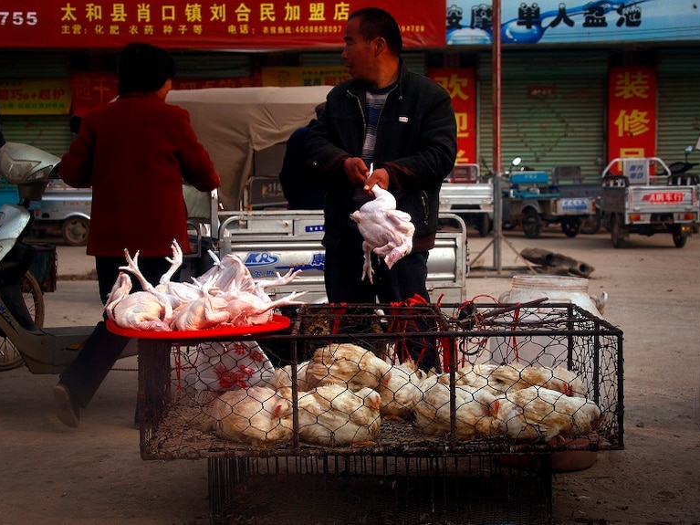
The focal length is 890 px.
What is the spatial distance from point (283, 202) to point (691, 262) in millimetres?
6364

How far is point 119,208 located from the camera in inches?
158

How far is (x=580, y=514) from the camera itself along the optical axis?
10.6ft

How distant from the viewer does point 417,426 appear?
9.64 ft

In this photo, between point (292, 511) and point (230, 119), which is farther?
point (230, 119)

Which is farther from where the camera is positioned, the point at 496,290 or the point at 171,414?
the point at 496,290

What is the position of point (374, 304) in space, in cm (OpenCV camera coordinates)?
(9, 16, 335)

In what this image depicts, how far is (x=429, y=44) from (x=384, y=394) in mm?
15099

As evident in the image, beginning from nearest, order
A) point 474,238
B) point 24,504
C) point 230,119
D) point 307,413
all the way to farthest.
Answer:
point 307,413, point 24,504, point 230,119, point 474,238

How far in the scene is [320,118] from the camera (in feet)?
12.8

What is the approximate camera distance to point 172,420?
2983mm

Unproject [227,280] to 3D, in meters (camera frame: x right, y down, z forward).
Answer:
(-0.41, 0.06, 2.97)

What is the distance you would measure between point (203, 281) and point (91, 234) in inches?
52.4

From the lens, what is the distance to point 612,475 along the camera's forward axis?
3.68 metres

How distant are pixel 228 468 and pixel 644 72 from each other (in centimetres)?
1744

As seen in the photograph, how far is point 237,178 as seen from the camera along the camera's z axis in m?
9.68

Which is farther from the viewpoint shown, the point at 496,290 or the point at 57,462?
the point at 496,290

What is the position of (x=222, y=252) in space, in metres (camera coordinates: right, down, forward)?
(-0.95, -0.07, 6.59)

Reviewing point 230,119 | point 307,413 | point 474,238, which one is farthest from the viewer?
point 474,238

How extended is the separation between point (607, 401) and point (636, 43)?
15929 millimetres

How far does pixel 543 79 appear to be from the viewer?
18.8 m

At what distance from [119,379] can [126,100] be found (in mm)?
2187

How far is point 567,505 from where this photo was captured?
331cm
